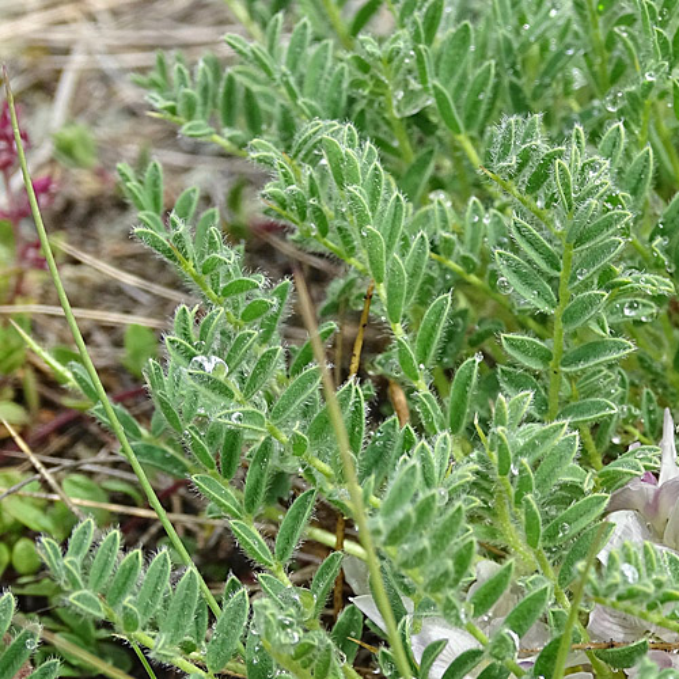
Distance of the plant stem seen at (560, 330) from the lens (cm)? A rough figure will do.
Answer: I'd say 16 centimetres.
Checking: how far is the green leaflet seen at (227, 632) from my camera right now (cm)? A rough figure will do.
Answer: Depth: 14 centimetres.
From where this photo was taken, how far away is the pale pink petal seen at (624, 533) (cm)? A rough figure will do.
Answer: Somewhere near 15 centimetres.
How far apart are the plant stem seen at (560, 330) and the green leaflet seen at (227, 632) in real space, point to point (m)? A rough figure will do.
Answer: Straight line: 0.05 metres.
